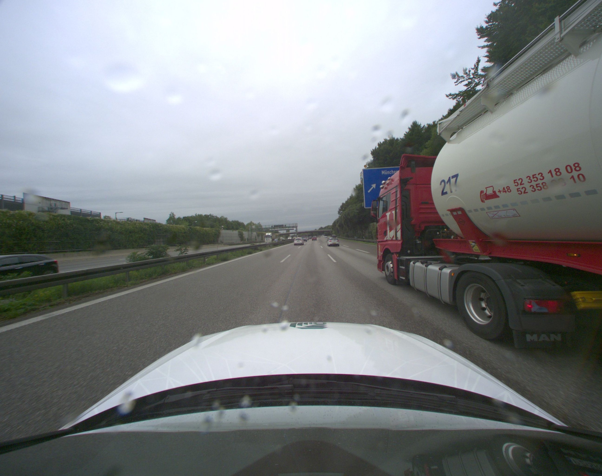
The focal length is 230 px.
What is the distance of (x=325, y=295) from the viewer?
236 inches

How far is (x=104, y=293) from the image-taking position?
21.7ft

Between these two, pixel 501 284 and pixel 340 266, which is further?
pixel 340 266

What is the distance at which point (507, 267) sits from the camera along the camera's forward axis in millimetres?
4214

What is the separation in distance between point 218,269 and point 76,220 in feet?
89.6

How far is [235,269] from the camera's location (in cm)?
1109

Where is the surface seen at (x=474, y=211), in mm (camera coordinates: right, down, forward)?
(2741, -403, 3637)

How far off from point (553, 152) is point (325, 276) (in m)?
7.08

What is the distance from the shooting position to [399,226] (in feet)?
21.0

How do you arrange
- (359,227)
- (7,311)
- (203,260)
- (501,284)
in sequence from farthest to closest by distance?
(359,227)
(203,260)
(7,311)
(501,284)

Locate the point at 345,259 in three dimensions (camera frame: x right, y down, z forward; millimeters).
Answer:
(2711, 1516, 15029)

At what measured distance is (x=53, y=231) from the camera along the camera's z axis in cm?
2368

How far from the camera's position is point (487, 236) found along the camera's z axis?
4.07 m

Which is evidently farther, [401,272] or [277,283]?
[277,283]

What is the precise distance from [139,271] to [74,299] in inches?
123

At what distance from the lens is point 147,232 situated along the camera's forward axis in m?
37.0

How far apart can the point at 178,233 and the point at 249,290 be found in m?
45.4

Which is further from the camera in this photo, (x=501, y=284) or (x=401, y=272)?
(x=401, y=272)

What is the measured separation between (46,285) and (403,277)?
8.77m

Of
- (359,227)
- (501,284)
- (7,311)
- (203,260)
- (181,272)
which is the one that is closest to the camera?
(501,284)

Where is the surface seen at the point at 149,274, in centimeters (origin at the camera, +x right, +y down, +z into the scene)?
(-637, 152, 923)

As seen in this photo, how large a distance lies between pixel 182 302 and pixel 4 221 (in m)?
16.4

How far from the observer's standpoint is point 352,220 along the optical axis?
217 feet
